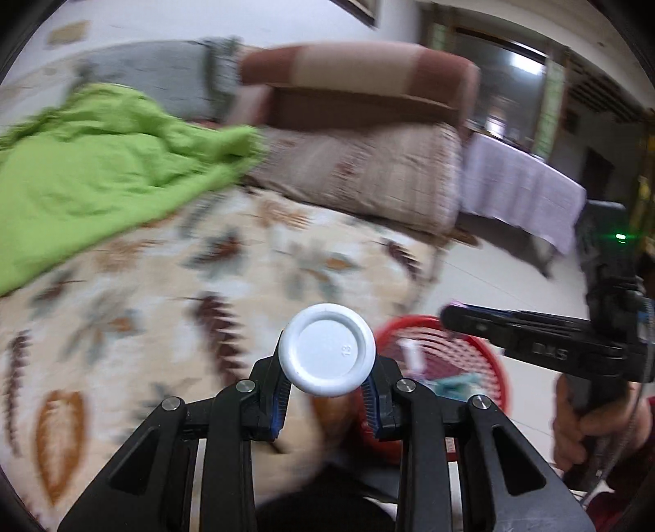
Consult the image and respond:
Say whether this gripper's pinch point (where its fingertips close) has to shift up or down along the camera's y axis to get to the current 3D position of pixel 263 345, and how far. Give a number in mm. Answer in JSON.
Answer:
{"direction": "down", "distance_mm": 50}

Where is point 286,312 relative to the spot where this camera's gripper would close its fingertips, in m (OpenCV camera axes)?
(-0.052, 0.017, 0.194)

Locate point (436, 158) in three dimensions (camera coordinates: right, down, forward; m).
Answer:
(0.266, -0.276, 0.525)

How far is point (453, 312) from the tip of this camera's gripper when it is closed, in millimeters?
101

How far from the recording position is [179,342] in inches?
10.15

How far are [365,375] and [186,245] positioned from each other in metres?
0.464

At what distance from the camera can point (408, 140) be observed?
22.87 inches

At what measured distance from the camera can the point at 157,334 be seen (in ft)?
0.849

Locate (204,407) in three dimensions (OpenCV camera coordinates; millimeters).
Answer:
(-41, 45, 68)

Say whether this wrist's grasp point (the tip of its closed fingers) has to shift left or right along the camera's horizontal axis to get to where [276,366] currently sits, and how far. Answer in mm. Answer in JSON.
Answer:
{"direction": "left", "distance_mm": 18}

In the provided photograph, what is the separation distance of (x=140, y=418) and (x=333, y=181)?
61.7cm

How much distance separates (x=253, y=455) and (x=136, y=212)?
55.9 cm

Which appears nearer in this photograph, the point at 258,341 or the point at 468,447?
the point at 468,447

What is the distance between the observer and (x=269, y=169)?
26.49 inches

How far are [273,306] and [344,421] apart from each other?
17.2cm

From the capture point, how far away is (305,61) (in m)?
0.657

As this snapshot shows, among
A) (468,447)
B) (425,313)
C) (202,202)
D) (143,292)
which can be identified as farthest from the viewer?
(425,313)

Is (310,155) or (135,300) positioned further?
(310,155)

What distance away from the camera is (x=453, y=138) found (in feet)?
1.747

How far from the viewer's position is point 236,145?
2.033 ft

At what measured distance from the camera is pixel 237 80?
28.89 inches

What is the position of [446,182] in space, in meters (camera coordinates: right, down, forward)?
(0.279, -0.211, 0.514)

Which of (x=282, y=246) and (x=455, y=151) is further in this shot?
(x=455, y=151)

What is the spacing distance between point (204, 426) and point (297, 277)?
12.84 inches

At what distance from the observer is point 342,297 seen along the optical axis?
36.8 cm

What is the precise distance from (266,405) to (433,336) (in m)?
0.332

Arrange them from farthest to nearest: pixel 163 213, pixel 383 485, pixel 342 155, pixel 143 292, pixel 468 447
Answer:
pixel 342 155 → pixel 163 213 → pixel 143 292 → pixel 383 485 → pixel 468 447
